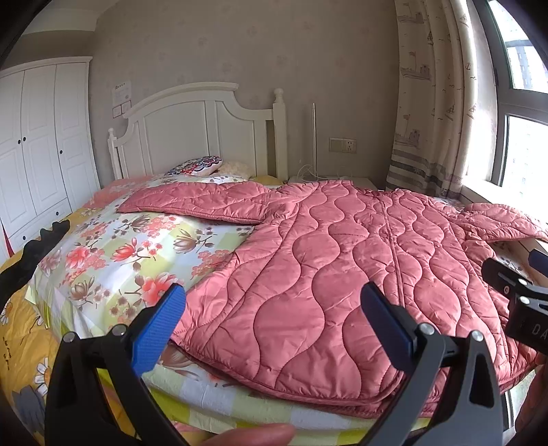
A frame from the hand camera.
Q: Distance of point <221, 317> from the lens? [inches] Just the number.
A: 8.8
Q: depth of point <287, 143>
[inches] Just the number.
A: 50.3
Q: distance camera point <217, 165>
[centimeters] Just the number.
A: 117.0
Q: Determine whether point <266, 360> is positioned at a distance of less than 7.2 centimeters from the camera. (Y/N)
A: N.
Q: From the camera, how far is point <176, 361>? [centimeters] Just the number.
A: 18.8
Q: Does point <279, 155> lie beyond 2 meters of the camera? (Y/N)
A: N.
